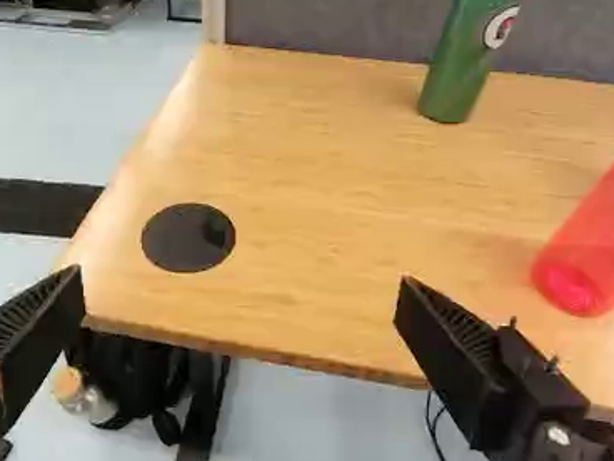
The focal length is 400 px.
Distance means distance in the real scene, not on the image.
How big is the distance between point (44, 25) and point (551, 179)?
310.4 cm

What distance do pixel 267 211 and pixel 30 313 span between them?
0.310 meters

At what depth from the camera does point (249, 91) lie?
0.611 m

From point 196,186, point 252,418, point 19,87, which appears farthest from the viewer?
point 19,87

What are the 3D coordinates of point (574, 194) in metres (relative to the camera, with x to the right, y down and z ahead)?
(0.314, -0.047, 0.528)

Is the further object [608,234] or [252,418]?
[252,418]

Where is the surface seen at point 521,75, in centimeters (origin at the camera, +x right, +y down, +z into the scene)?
(38.2, -28.4, 76.6)

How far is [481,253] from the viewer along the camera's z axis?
0.437 metres

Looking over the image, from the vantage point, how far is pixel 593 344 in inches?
15.13

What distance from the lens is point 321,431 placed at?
96.2cm

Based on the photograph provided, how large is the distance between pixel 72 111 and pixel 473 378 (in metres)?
2.058

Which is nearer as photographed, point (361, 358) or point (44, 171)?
point (361, 358)

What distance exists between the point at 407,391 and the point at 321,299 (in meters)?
0.805

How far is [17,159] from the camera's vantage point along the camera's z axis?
4.645ft

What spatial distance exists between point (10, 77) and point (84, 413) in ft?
6.377

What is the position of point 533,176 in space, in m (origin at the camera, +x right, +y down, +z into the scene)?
(0.277, -0.072, 0.544)

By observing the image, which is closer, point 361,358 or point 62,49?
point 361,358

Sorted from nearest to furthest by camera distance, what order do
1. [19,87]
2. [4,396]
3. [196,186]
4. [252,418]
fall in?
[4,396] → [196,186] → [252,418] → [19,87]

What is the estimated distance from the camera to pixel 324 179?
48.2 centimetres

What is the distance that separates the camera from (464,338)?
5.91 inches

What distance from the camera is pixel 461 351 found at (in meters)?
0.145

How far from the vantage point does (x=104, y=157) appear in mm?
1505

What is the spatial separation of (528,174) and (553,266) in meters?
0.189
